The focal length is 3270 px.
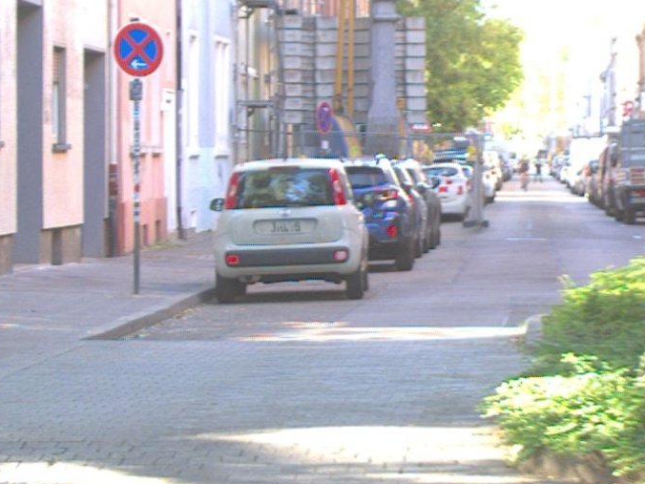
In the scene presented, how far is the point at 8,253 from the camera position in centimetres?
3640

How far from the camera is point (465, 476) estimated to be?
15408 mm

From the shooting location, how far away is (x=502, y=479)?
1533 cm

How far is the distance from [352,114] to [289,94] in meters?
13.7

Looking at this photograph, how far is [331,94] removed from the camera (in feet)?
227

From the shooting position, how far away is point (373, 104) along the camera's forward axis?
6906 centimetres

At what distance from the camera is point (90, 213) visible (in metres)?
42.1

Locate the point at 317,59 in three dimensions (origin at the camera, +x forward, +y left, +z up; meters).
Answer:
(69.14, 0.12, 3.82)

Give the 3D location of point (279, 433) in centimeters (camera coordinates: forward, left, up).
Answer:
(1701, 23, -99)

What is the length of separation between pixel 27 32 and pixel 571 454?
23.2 meters

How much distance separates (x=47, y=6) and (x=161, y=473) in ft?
75.9

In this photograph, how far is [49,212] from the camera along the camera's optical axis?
127ft

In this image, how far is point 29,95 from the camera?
123ft

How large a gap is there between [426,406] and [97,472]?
3331 mm

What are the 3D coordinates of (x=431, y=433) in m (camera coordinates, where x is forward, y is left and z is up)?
(16.85, -0.56, -0.98)

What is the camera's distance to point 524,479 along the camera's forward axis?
1529 centimetres
